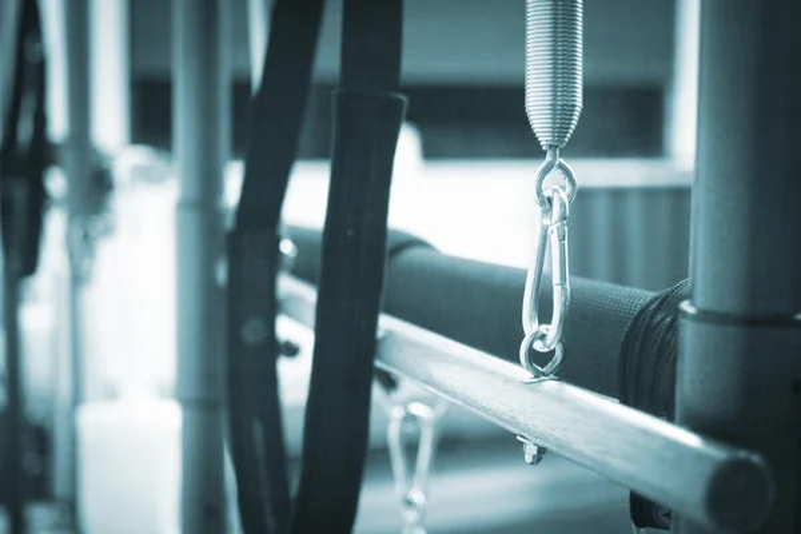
Depth-wise, which is further back, the spot at pixel 784,22 or the spot at pixel 349,255? spot at pixel 349,255
Quick sanity check: the metal ring near 562,171 more than 100cm out from the camera? Answer yes or no. no
How far apart are the metal ring near 562,171 and the spot at pixel 784,22 in real space, point to point, in centimeters? Leave out the unit. 13.6
